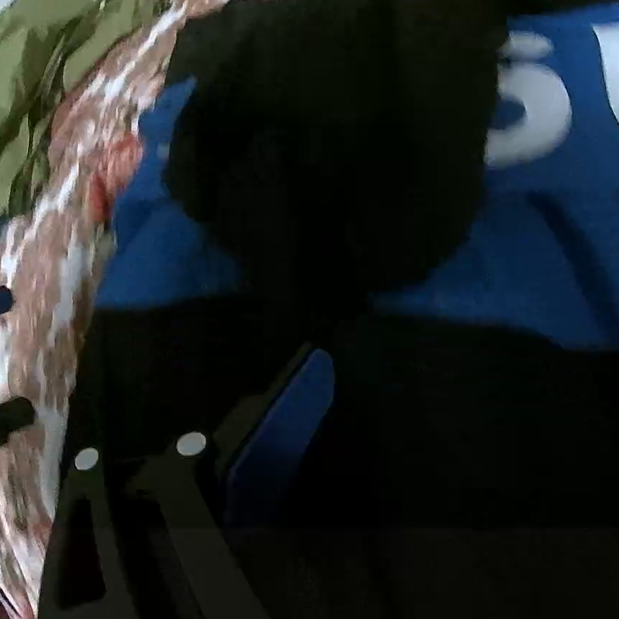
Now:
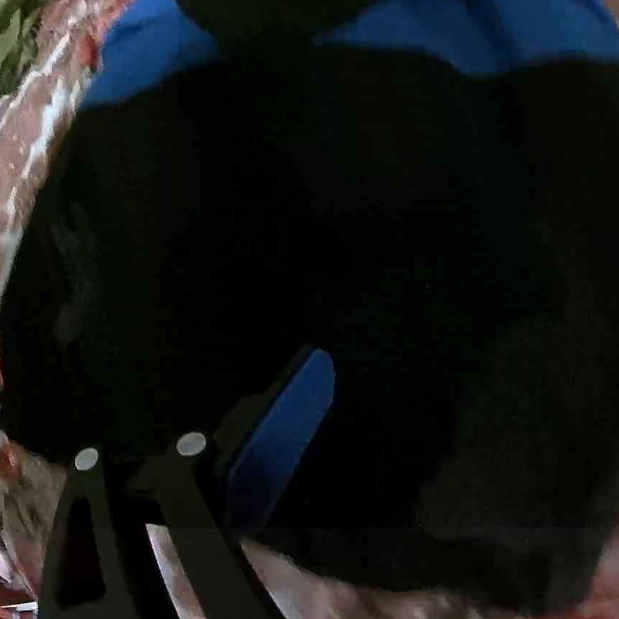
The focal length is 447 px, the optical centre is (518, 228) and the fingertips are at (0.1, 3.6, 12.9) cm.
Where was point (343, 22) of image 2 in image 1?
[410, 275]
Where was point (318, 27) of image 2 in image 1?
[377, 275]
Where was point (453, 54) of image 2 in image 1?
[546, 322]
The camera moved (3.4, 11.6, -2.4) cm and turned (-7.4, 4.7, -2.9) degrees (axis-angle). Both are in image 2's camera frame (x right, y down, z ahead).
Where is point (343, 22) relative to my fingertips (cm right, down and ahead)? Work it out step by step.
Match in image 1: (410, 275)
Lens distortion: too large to triangulate
Depth: about 22.4 cm
Right of the camera: about -10.2 cm
Down from the camera: about -11.9 cm
From the fingertips = (right, down, depth) - fingertips = (-10.2, -11.9, 22.4) - (0.1, 3.6, 12.9) = (-10.3, -15.5, 9.5) cm
Between the fingers? no
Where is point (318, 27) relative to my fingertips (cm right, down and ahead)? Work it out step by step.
Match in image 1: (377, 275)
Lens distortion: too large to triangulate
Depth: about 22.2 cm
Right of the camera: about -11.7 cm
Down from the camera: about -11.7 cm
From the fingertips = (right, down, depth) - fingertips = (-11.7, -11.7, 22.2) - (0.1, 3.6, 12.9) = (-11.8, -15.3, 9.3) cm
Between the fingers? no
